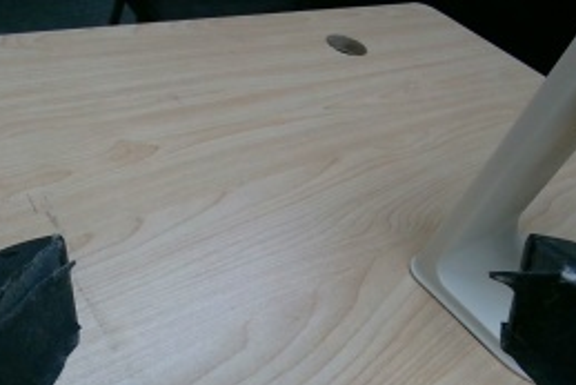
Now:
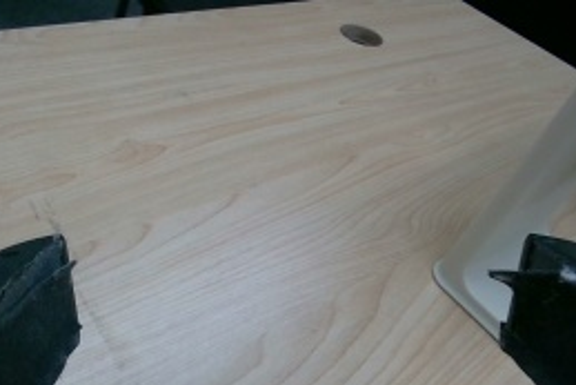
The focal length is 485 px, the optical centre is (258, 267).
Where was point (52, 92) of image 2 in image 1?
[49, 94]
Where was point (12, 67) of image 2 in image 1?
[11, 70]
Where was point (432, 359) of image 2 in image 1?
[407, 345]
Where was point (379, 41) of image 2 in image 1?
[363, 50]
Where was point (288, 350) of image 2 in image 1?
[271, 335]
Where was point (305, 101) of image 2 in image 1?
[292, 106]
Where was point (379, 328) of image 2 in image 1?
[357, 316]
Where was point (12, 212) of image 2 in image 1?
[11, 205]
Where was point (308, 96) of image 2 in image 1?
[294, 102]
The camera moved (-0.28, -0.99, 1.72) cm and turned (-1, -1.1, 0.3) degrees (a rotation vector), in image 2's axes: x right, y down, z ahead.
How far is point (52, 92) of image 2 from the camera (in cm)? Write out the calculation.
In image 1: (49, 94)
Lens distortion: small
With the camera's turn undone = (49, 94) rotated by (1, 1.1, -0.3) degrees = (58, 87)
Disparity in x = 58 − 52 = 6 px, too small to triangulate
Estimated depth ≈ 35.0 cm
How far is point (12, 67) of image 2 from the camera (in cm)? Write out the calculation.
In image 1: (11, 70)
Lens distortion: small
With the camera's turn undone = (11, 70) rotated by (1, 1.1, -0.3) degrees = (20, 63)
Disparity in x = 20 − 12 = 8 px, too small to triangulate
Estimated depth ≈ 36.0 cm
